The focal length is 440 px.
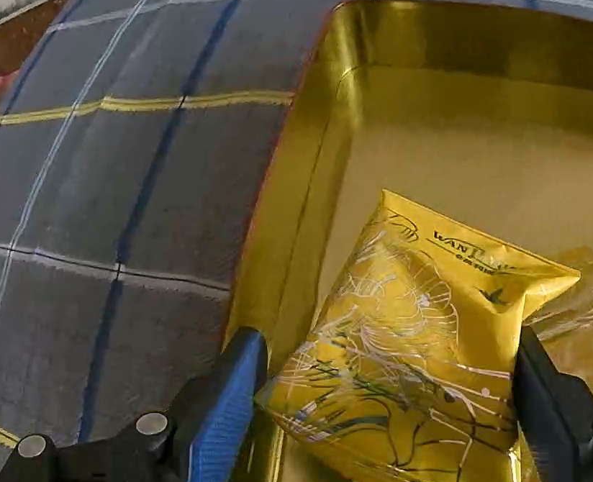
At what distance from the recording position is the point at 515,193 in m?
0.179

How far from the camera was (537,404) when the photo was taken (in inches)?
3.02

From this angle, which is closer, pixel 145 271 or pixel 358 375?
pixel 358 375

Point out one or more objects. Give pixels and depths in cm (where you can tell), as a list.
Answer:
- clear-wrapped snack (586, 343)
- yellow pack (424, 343): 9.6 cm

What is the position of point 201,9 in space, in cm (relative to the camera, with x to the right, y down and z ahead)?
(-7.8, -16.9, 29.5)

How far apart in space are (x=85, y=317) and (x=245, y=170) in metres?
0.114

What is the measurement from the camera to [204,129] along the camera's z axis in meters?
0.241

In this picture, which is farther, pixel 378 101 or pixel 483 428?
pixel 378 101

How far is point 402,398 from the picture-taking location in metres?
0.092

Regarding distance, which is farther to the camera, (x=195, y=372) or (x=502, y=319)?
(x=195, y=372)

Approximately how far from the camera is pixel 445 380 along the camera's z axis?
9.1cm

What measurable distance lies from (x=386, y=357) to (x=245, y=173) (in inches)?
5.67

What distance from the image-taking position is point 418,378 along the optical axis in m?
0.093

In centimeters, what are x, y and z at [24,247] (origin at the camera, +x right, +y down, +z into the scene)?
(-17.8, 0.6, 24.7)

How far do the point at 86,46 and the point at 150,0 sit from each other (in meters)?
0.066

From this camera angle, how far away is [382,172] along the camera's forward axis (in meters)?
0.201

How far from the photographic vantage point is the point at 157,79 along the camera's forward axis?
0.890 feet

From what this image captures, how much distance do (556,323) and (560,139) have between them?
0.318ft
